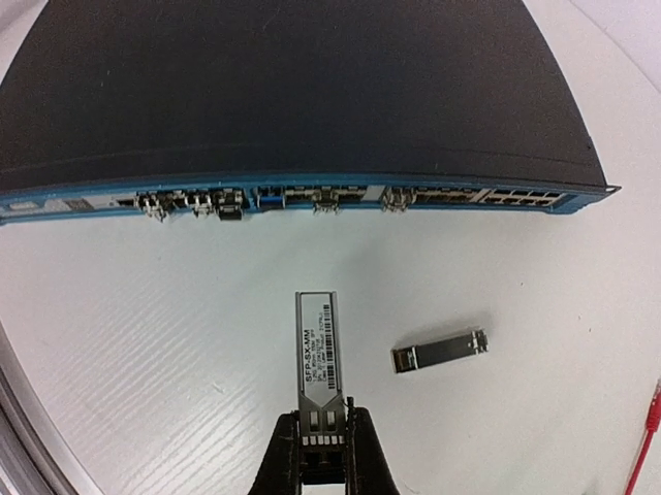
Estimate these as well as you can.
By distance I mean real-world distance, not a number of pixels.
**Question:** Tell me the distance between point column 559, row 199 and point column 509, row 189.
**Answer:** 0.060 m

**Question:** If you stretched a string from point column 422, row 52 straight to point column 101, row 423, how long would it be?
**Answer:** 0.305 m

**Question:** distance from camera to point column 559, row 199?
**Answer:** 0.203 m

**Question:** What depth does the camera see point column 403, row 336 at?
**Answer:** 0.193 m

**Question:** So how far away from us is point column 422, row 52 in this picture?
**Answer:** 0.200 m

